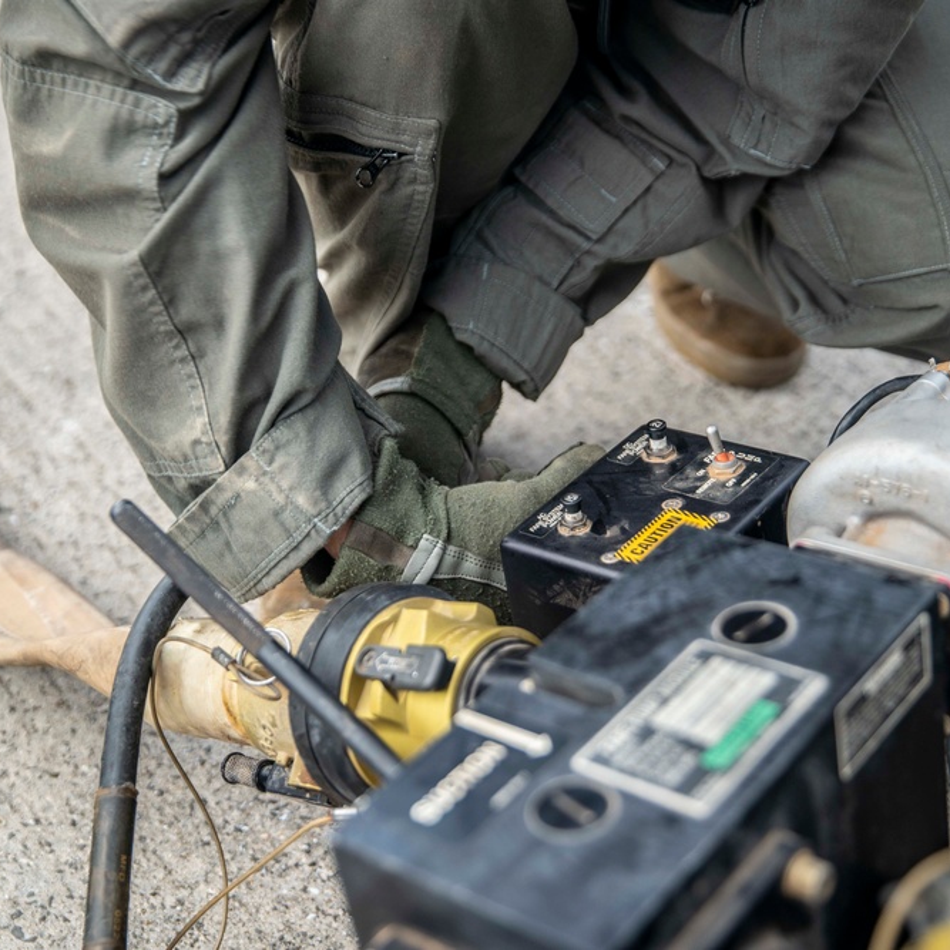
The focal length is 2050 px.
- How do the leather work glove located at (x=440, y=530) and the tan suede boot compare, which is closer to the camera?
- The leather work glove
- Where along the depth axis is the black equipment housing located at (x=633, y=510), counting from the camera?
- ~104.0cm
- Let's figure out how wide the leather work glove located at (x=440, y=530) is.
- ~11.5cm
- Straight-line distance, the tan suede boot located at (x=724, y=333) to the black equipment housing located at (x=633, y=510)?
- ~52.4cm
